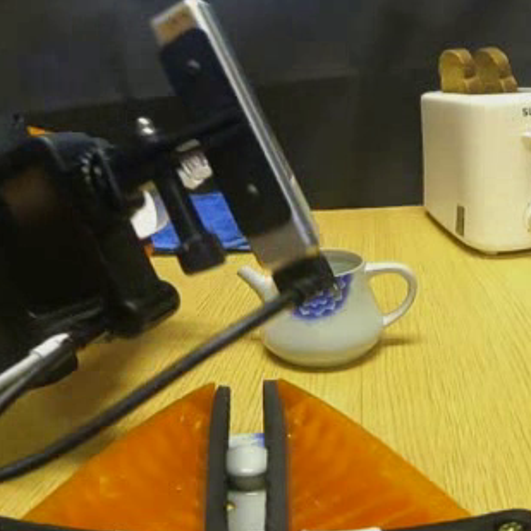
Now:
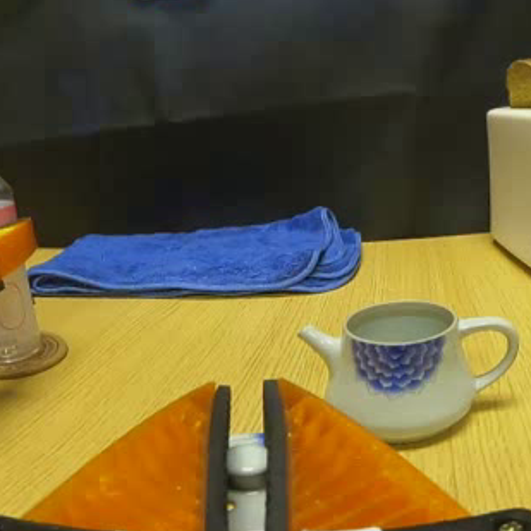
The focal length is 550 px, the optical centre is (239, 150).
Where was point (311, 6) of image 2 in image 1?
out of view
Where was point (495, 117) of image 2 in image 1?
[427, 100]
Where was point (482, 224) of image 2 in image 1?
[415, 196]
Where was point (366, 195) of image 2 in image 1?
[312, 168]
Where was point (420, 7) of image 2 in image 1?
[367, 0]
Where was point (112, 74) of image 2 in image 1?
[83, 56]
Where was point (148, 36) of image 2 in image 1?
[118, 21]
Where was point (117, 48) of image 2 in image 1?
[89, 32]
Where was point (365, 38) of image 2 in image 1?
[313, 27]
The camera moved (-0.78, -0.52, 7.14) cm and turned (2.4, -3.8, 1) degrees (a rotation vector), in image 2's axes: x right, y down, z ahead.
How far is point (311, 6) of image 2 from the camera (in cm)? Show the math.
In image 1: out of view, so can't triangulate
Estimated depth ≈ 61.9 cm
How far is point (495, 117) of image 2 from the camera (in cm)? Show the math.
In image 1: (427, 100)
Lens distortion: too large to triangulate
Estimated depth ≈ 53.1 cm
